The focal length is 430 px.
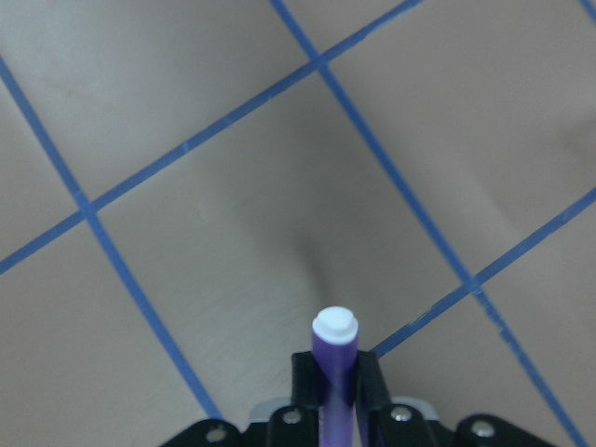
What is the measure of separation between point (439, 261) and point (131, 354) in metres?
0.273

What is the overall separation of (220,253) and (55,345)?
0.512 feet

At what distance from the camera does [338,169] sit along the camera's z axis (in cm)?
38.2

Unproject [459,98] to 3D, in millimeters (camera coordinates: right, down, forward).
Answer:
(144, -115, 392)

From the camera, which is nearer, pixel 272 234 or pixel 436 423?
pixel 436 423

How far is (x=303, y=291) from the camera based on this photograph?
370 millimetres

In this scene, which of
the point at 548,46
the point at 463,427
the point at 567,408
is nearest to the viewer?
the point at 463,427

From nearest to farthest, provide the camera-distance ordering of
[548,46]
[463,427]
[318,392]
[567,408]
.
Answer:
1. [463,427]
2. [318,392]
3. [567,408]
4. [548,46]

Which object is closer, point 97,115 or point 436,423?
point 436,423

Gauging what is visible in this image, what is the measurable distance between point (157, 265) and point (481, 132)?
309 mm

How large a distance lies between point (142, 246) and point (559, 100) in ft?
1.300

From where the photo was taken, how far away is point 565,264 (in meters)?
0.378

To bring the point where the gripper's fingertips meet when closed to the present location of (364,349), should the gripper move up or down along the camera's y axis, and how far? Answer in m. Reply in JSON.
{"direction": "down", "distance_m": 0.048}

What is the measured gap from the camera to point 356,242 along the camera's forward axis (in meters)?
0.375

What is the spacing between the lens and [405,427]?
0.108 m

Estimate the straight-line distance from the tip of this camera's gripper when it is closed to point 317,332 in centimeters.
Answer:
2.6

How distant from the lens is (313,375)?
0.144m

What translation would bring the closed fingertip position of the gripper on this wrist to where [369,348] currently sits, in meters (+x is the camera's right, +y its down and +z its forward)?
(0.046, 0.047, 0.205)

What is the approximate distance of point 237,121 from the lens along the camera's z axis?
38.4 centimetres

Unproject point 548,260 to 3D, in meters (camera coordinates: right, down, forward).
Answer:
(0.218, 0.031, 0.378)

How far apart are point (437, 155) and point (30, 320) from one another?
14.85 inches

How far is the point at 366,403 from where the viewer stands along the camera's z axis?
0.127 m

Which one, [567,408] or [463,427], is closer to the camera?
[463,427]

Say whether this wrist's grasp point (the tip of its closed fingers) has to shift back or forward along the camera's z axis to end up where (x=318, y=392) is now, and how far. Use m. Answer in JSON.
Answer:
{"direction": "back", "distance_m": 0.032}

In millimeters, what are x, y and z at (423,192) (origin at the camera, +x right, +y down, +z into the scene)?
(108, -29, 382)

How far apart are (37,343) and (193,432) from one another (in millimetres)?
323

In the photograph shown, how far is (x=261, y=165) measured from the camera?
38.1 cm
